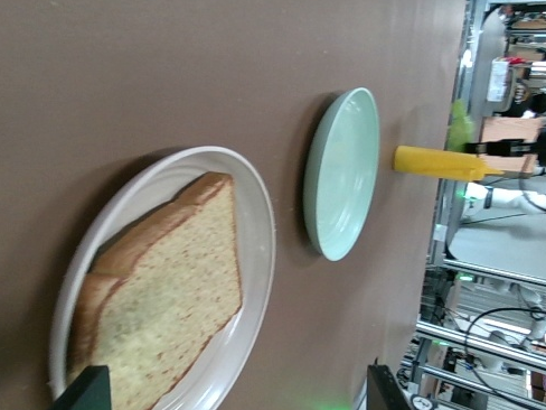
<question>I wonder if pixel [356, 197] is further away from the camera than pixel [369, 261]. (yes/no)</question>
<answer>no</answer>
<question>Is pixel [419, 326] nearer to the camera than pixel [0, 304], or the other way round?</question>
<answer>That would be pixel [0, 304].</answer>
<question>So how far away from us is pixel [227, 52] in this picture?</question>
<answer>That's 11.8 in.</answer>
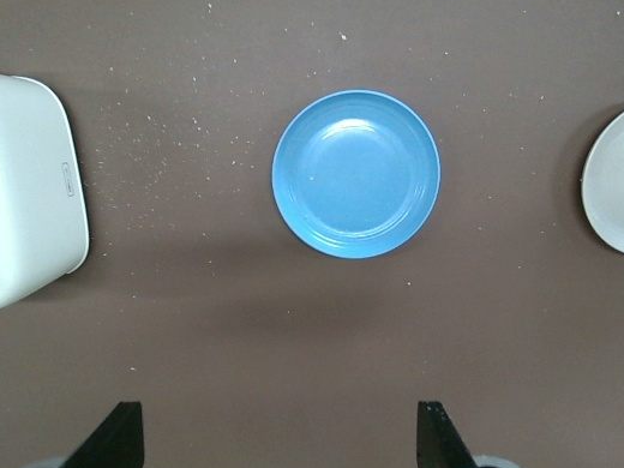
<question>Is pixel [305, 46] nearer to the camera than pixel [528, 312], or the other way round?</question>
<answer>That would be pixel [305, 46].</answer>
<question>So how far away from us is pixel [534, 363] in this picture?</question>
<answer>That's 25.1 in.</answer>
